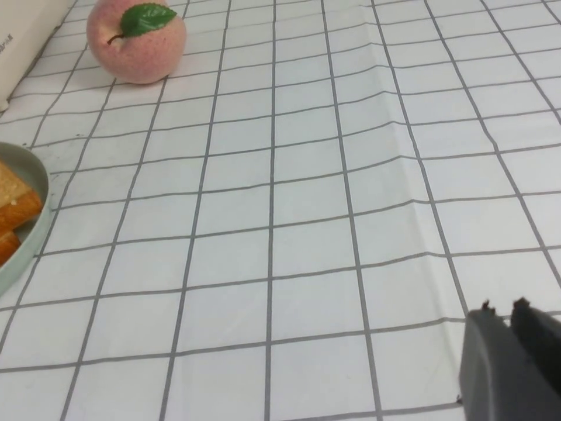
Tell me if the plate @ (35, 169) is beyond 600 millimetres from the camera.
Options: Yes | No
No
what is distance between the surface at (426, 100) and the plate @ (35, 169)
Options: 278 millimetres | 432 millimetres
278 millimetres
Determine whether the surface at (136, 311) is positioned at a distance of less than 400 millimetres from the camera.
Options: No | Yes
Yes
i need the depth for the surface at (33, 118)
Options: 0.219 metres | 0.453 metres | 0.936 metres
0.453 metres
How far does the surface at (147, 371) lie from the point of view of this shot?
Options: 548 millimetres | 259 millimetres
259 millimetres
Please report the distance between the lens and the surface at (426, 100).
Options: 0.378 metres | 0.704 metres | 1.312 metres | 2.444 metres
0.378 metres
